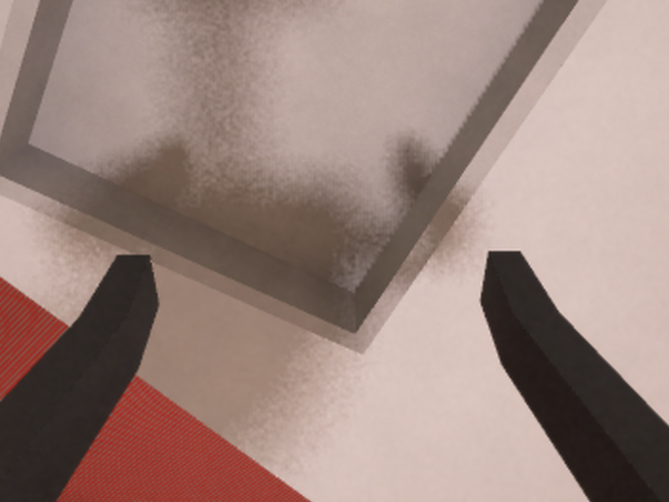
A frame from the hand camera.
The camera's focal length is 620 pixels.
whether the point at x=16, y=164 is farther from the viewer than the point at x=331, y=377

No.

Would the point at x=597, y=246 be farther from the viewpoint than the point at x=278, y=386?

No.

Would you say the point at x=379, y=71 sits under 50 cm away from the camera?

Yes.

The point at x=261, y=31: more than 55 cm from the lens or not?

No.

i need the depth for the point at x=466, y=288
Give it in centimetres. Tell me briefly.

Looks like 28.1 cm.

